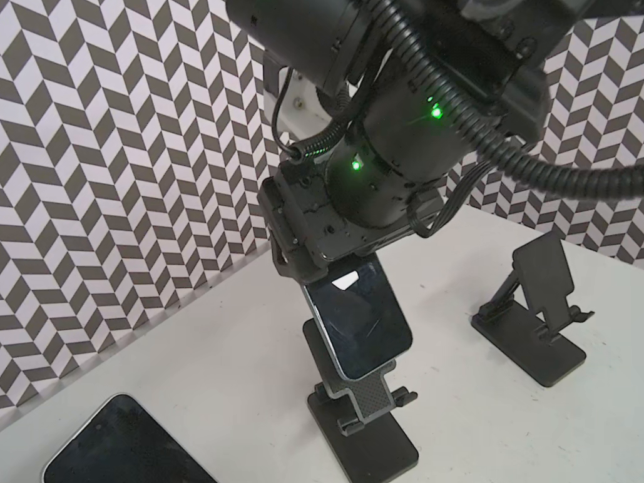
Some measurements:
closest to lens, the surface at 434,337 or the black phone stand @ 365,438	black phone stand @ 365,438
Distance (the black phone stand @ 365,438, the surface at 341,210) (centimetres)	24.4
distance from camera to the surface at 4,316 (centimetres)	43.7
